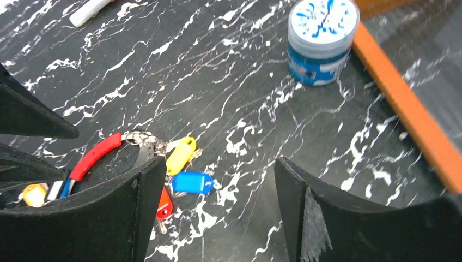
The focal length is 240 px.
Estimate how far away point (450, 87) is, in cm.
23.8
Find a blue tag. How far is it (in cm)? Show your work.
Pixel: (194, 183)
Opposite edges: (171, 181), (212, 184)
Apparent span = sqrt((212 - 171)^2 + (184 - 181)^2) = 41 px
Real span ≈ 4.8 cm
Distance = focal length * real span / apparent span = 240 * 4.8 / 41 = 28.1 cm
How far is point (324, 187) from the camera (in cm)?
9.2
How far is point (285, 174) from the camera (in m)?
0.121
